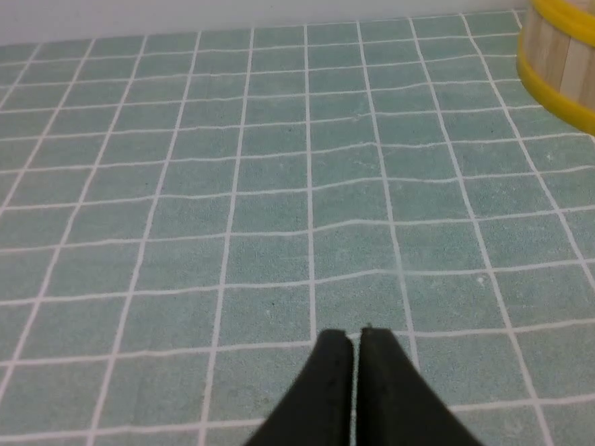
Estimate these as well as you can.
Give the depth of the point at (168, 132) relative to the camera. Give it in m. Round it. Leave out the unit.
0.44
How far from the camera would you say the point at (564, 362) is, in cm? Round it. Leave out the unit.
27
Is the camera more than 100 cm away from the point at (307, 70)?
no
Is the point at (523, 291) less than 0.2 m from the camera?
no
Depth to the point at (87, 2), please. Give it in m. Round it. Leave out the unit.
0.55
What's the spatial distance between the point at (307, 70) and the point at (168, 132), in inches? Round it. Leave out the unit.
5
